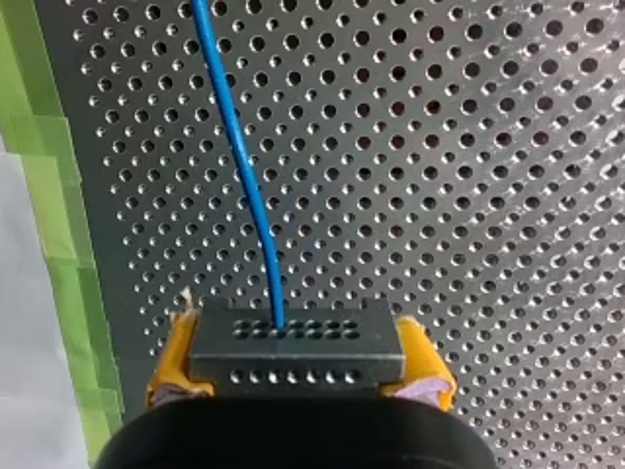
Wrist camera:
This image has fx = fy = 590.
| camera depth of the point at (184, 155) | 382 mm. |
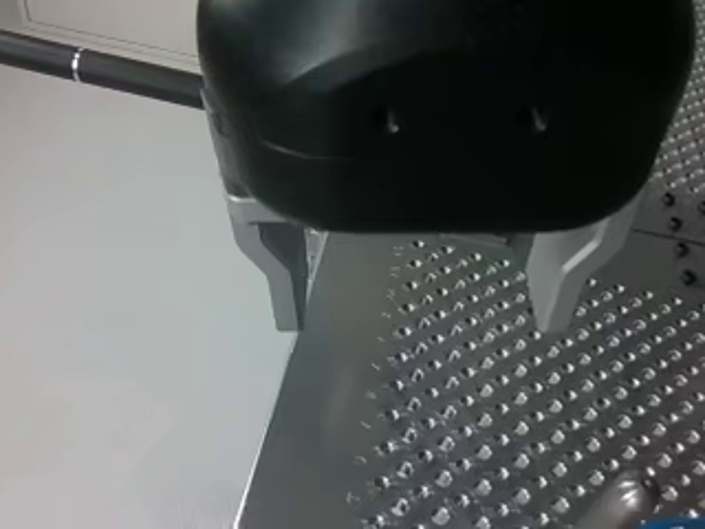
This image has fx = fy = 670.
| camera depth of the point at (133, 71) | 601 mm. |
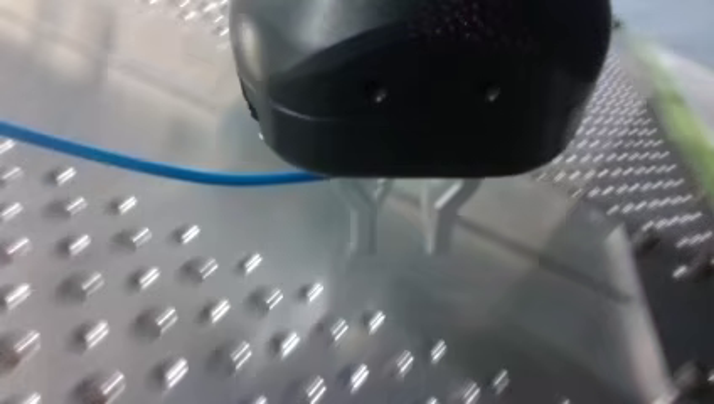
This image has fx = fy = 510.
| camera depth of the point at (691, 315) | 204 mm. |
